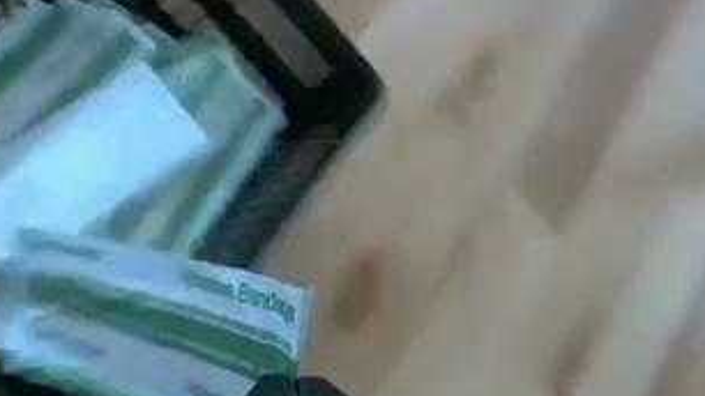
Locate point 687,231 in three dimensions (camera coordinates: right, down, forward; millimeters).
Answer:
(168, 19, 410)

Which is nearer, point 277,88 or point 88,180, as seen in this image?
point 88,180

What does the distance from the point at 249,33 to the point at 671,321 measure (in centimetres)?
25.8

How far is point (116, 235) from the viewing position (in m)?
0.214

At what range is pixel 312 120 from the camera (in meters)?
0.254

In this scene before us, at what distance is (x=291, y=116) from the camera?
25.9cm

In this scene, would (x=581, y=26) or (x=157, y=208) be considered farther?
(x=581, y=26)

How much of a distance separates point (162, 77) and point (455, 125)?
142 mm

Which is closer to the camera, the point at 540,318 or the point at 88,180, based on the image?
the point at 88,180

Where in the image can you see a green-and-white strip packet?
(146,318)

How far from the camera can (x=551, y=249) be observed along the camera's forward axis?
350mm

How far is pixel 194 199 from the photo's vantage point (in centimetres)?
23.2

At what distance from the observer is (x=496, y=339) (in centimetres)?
31.8

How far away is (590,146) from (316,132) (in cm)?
18.3

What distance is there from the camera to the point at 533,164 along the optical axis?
0.357 metres

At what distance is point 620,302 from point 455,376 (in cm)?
10.9

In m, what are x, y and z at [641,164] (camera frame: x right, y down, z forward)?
(0.141, -0.015, 0.401)

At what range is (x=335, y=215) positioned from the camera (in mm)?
288
